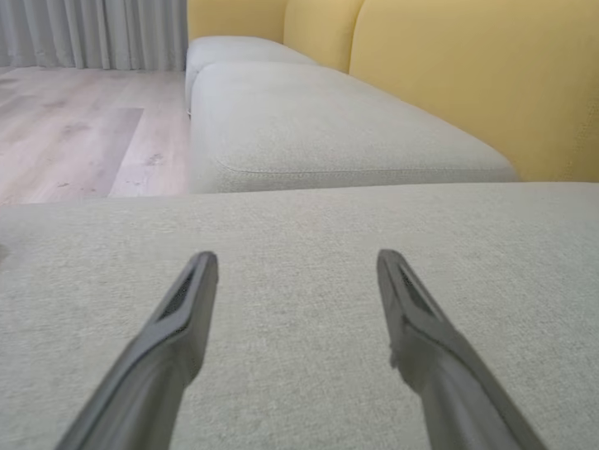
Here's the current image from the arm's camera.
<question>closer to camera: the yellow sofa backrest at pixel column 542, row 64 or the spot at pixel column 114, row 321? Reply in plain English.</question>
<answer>It's the spot at pixel column 114, row 321.</answer>
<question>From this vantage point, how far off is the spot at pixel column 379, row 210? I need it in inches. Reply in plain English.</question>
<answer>The spot at pixel column 379, row 210 sits about 15.3 inches away.</answer>
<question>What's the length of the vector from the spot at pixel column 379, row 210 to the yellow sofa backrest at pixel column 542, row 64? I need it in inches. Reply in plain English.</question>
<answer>That's roughly 22.1 inches.</answer>
